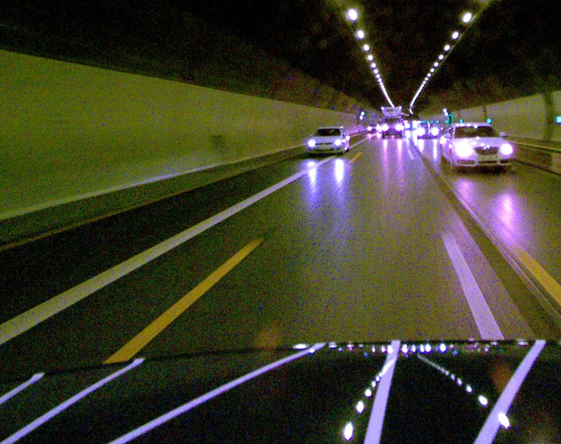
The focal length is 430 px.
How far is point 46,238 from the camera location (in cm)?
810

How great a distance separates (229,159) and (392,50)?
907 inches

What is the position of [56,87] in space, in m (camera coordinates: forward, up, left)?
(10.04, 2.84, 4.46)

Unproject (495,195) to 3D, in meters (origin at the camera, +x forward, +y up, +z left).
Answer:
(8.44, 0.43, -4.55)

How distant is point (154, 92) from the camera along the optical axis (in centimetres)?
1333

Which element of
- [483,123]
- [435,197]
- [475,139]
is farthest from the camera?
[483,123]

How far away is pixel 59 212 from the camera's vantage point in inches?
404

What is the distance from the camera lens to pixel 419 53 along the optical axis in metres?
36.5

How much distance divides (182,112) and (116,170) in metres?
3.81

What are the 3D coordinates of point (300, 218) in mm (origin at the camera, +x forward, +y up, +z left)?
(8087, 53, -436)

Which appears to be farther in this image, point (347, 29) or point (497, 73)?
point (497, 73)

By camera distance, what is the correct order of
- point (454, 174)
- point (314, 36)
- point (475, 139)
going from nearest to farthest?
point (454, 174) < point (475, 139) < point (314, 36)

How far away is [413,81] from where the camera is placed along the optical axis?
6399 centimetres

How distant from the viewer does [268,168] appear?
17.2 metres

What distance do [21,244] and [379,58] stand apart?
35.4m

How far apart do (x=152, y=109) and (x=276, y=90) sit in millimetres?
11317

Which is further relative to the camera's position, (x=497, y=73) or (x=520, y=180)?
(x=497, y=73)

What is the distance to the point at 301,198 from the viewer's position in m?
10.1

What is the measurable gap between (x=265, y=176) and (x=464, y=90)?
40557mm

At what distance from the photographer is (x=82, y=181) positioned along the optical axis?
11.1 metres

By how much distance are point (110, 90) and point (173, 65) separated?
2522mm

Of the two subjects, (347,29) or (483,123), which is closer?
(347,29)

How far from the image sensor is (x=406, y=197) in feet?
30.2
